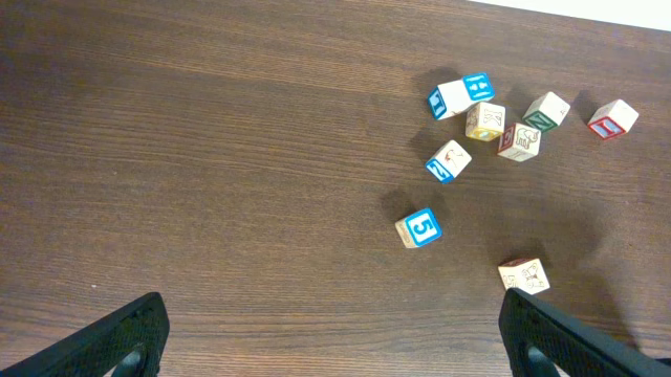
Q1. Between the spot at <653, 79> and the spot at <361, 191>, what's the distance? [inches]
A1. 17.3 in.

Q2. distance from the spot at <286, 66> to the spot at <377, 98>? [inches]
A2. 4.3 in.

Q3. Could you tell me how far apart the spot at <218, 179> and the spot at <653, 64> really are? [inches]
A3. 23.1 in.

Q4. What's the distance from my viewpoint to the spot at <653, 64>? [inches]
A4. 18.1 in.

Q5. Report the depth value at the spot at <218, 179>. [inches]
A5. 13.6 in.

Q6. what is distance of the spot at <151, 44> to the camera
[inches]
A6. 14.5 in.

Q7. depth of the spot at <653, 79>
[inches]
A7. 17.9 in.

